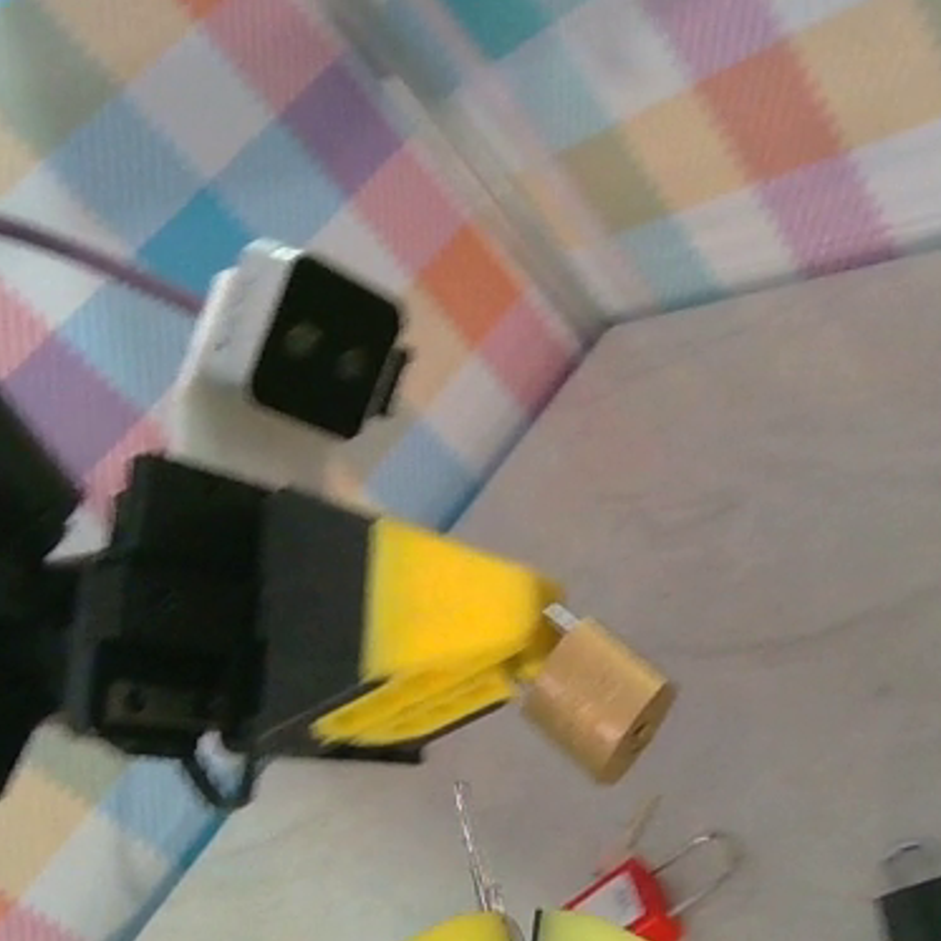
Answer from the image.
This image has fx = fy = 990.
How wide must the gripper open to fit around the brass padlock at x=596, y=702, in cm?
roughly 2.7 cm
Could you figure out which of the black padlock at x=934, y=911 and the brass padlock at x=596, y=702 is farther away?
the black padlock
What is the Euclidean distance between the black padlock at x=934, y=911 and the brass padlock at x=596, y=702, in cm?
roughly 22.8 cm
